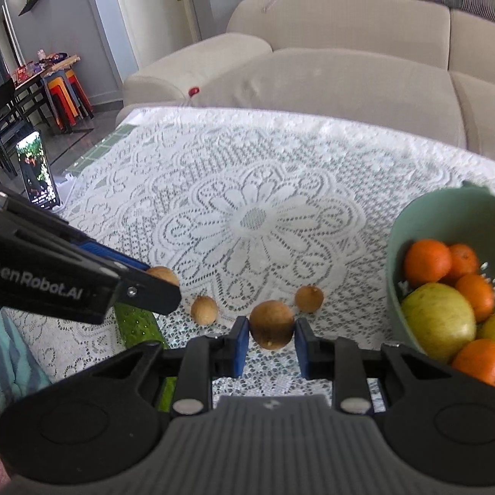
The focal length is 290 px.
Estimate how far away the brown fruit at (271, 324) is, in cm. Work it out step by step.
Physical size ~ 2.6 cm
Edge pixels: (271, 300), (271, 350)
Size in pixels = 350 - 300 = 50 px
Distance = focal length * physical size / size in pixels = 290 * 2.6 / 50 = 15.1 cm
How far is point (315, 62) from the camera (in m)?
0.736
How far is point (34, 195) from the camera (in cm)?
38.8
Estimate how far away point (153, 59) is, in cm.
200.4
